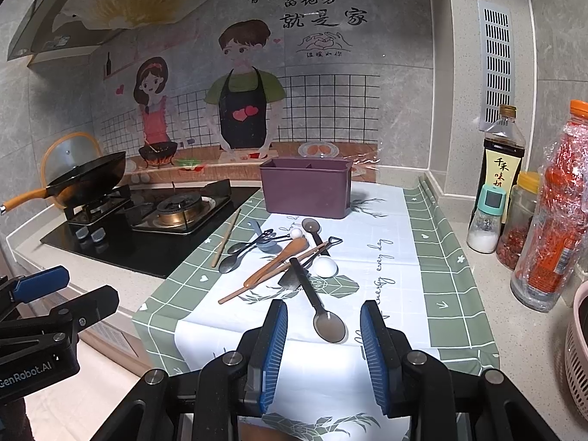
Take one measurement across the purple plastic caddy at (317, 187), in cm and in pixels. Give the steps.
Physical size ≈ 18.8 cm
Endpoints: (262, 185), (350, 189)
Size in the image = √((350 - 262)² + (189 - 185)²) = 88 px
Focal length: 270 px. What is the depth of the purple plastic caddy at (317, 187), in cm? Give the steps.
Depth = focal length × physical size / size in the image = 270 × 18.8 / 88 = 57.7 cm
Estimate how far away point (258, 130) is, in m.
0.73
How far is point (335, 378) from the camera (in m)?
0.24
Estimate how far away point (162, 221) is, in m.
0.54
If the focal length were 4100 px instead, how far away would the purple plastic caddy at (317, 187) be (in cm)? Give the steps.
Depth = focal length × physical size / size in the image = 4100 × 18.8 / 88 = 875.9 cm
